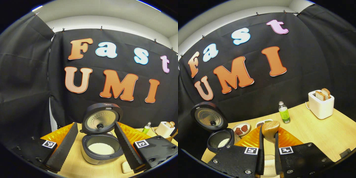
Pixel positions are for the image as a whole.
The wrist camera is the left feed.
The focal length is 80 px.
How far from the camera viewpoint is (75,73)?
0.848m

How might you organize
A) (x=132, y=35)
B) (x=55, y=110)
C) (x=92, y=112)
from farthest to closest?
(x=55, y=110) → (x=132, y=35) → (x=92, y=112)

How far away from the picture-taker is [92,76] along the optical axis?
798 millimetres

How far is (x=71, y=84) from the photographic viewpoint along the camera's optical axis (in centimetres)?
88.2

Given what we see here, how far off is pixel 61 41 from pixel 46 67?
17.42 inches

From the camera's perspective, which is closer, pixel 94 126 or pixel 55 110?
pixel 94 126

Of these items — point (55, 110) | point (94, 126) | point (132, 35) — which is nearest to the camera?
point (94, 126)

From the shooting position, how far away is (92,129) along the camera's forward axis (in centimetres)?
41.8

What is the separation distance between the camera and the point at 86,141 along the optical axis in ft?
1.156

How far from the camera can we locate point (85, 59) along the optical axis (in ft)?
2.633

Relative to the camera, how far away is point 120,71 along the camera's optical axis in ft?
2.402

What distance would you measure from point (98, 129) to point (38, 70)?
86.0 centimetres

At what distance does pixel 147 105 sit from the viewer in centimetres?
70.5

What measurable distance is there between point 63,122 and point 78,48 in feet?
3.856

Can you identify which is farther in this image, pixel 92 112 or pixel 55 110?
pixel 55 110

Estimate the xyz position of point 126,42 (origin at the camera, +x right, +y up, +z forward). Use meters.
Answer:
(0.418, 0.614, 0.688)

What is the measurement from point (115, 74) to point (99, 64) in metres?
0.199

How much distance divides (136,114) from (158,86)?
17.97 inches

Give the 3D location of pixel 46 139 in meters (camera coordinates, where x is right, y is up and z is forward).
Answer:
(-0.062, -0.080, 0.077)

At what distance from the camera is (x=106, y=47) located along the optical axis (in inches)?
29.38

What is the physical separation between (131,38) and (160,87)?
769mm

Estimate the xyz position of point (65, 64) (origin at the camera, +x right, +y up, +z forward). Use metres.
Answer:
(-0.288, 0.331, 0.872)

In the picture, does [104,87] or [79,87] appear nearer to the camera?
[104,87]
